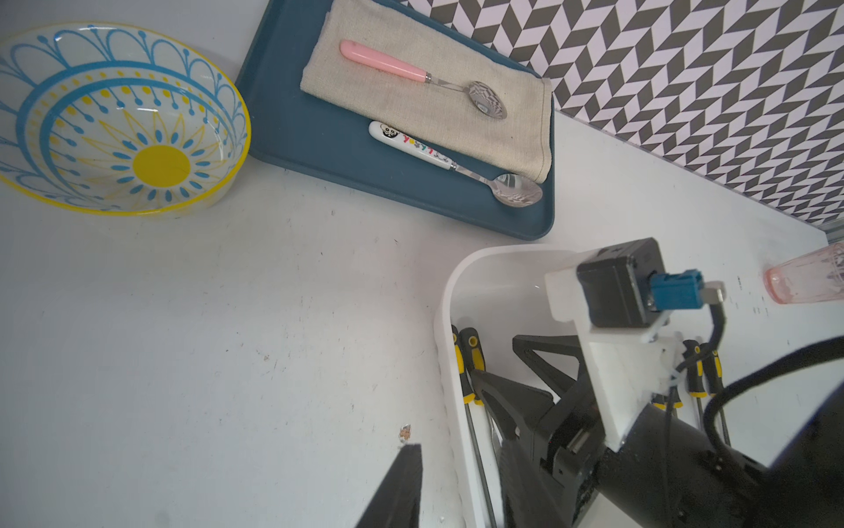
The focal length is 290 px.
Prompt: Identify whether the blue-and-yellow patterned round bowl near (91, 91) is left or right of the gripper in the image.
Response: left

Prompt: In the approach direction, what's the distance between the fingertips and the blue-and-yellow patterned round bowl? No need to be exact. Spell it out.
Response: eighteen centimetres

